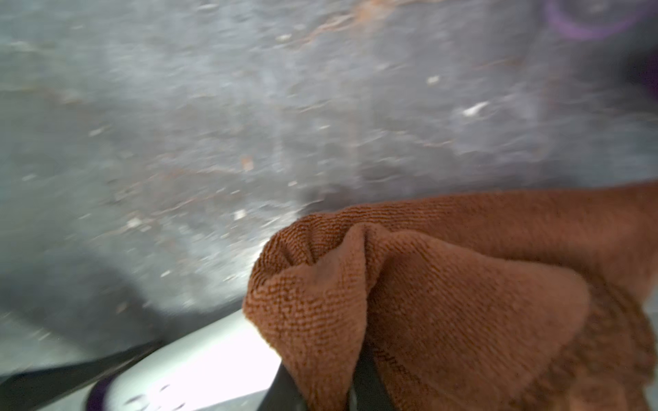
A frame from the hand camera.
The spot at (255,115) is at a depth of 0.108 m.
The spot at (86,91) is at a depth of 0.121 m.
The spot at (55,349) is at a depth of 0.160 m.
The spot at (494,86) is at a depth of 0.091 m.
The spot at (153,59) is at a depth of 0.112 m.
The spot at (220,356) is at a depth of 0.120 m.
